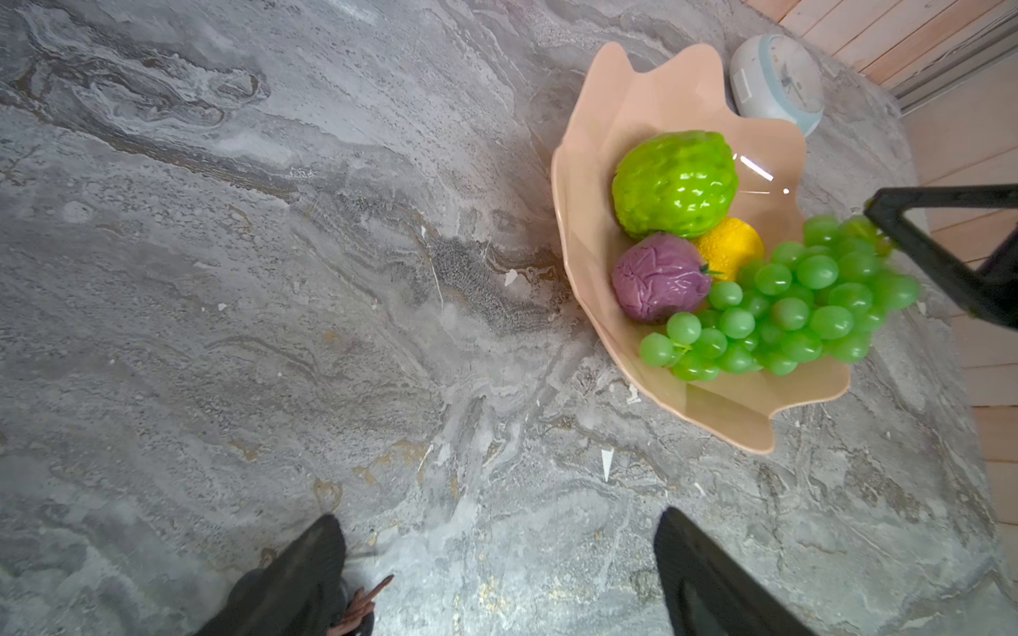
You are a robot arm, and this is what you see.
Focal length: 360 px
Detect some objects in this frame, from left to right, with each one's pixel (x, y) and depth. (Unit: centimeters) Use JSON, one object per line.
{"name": "pink bowl", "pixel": [618, 107], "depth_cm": 24.3}
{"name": "purple cabbage", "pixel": [662, 276], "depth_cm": 21.8}
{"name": "green bumpy fruit", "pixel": [683, 184], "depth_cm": 21.2}
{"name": "yellow fruit", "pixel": [733, 243], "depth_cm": 24.3}

